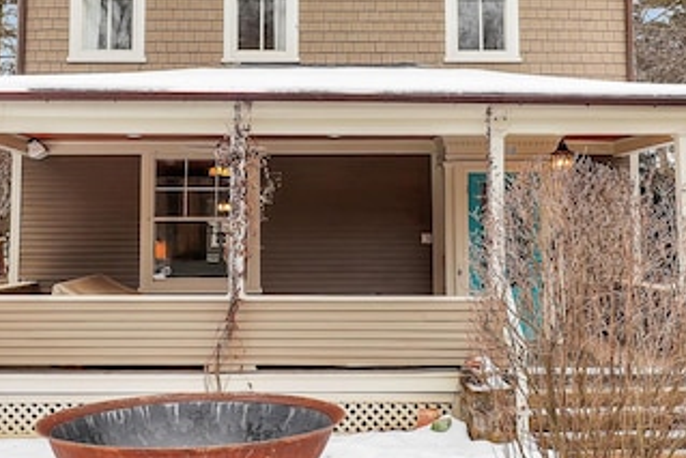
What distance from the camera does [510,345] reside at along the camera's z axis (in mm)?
4957

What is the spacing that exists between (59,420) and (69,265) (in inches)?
227

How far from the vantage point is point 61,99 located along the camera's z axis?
774 cm

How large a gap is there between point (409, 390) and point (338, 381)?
0.69 m

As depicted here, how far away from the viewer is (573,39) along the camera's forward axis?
10.5m

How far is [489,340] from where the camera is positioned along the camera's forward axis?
4.92m

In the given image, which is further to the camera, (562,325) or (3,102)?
(3,102)

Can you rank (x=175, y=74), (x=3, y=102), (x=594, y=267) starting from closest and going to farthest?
(x=594, y=267) → (x=3, y=102) → (x=175, y=74)

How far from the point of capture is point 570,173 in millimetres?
5303

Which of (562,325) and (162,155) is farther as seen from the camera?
(162,155)

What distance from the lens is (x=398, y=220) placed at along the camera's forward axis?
1101 centimetres

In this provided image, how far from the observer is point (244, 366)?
26.0ft

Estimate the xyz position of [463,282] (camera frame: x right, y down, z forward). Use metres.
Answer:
(1.52, 0.67, 10.46)

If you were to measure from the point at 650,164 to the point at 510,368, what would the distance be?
1238 cm

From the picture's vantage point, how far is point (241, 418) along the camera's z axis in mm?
5879

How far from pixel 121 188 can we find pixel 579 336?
779 cm

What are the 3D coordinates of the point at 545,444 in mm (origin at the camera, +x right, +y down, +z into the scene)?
(1128, 1193, 4702)

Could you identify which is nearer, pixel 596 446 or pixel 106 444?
pixel 596 446

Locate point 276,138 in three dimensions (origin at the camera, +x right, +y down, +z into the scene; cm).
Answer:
(-88, -119, 1063)

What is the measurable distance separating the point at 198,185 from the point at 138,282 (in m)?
1.52

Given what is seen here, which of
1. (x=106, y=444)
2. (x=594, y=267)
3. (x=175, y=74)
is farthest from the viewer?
(x=175, y=74)

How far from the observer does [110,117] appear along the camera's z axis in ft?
26.1

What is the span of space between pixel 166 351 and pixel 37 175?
404 cm
